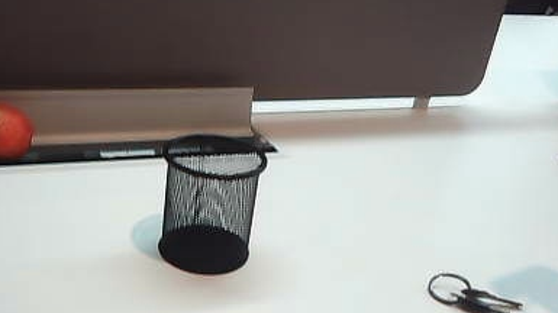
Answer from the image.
Report the longest visible dimension of the basket. Report lengths in inches. -> 4.9 in.
What does the basket measure across, in inches? -> 3.1 in.
What's the distance between the basket seen at (213,205) and the keys seen at (471,297), in inches? -> 9.4 in.
